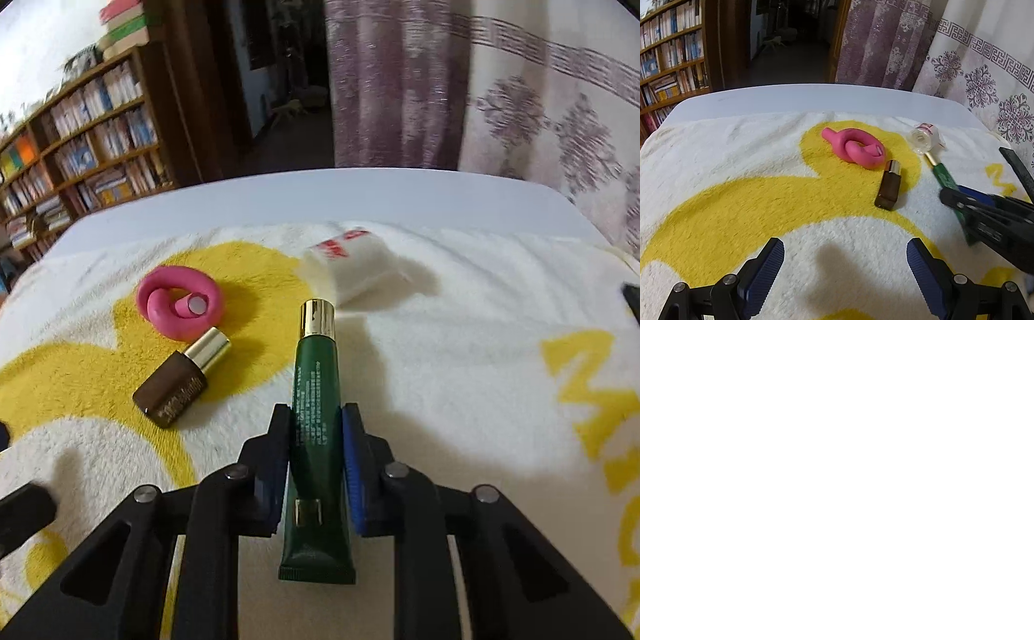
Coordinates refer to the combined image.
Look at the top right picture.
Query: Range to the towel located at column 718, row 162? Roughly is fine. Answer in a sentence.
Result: The depth is 0.20 metres.
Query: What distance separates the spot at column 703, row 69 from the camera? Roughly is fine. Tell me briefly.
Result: Around 1.00 metres.
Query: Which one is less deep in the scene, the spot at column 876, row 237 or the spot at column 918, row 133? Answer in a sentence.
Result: The nearer one is the spot at column 876, row 237.
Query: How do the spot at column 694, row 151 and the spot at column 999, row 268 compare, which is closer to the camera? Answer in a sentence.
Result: The nearer one is the spot at column 999, row 268.
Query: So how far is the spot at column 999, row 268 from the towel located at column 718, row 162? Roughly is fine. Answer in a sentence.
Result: It's about 0.35 metres.
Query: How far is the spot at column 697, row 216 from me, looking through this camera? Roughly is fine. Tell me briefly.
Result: Depth: 0.14 metres.
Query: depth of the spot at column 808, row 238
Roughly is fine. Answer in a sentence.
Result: The spot at column 808, row 238 sits about 0.15 metres away.
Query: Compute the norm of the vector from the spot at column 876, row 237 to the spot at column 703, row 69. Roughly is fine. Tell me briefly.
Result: 1.49 metres
